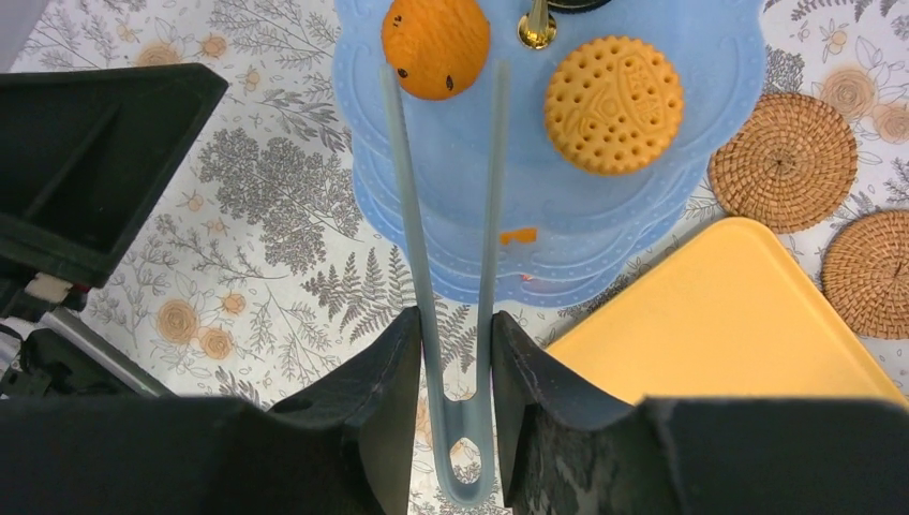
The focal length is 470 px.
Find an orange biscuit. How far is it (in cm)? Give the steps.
Pixel: (613, 106)
Endpoints: (545, 105), (683, 105)
Size in pixels = 683 - 545 = 138 px
True size ≈ 4.7 cm
Depth = focal length * true size / size in pixels = 470 * 4.7 / 138 = 16.0 cm
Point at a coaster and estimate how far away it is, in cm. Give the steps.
Pixel: (784, 166)
Endpoints: (746, 216), (834, 110)
Size in pixels = sqrt((834 - 746)^2 + (216 - 110)^2) = 138 px
True size ≈ 10.2 cm
Depth = focal length * true size / size in pixels = 470 * 10.2 / 138 = 34.7 cm
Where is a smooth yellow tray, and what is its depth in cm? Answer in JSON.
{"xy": [724, 326], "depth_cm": 36.1}
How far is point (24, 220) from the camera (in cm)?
13.0
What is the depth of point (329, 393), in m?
0.081
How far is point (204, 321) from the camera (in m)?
0.403
